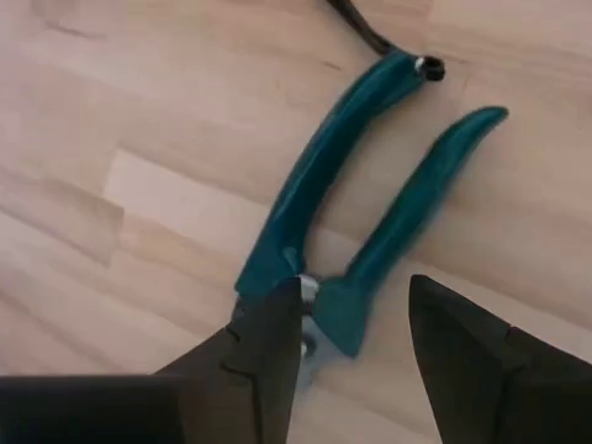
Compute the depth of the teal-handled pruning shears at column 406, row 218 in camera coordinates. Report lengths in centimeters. 12.4
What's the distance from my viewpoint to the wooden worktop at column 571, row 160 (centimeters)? 11.9
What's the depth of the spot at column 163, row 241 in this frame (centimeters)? 16.5
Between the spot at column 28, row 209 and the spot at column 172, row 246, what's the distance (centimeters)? 7.5
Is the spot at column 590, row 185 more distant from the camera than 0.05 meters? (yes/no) yes
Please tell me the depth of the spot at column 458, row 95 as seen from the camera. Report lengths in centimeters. 12.8
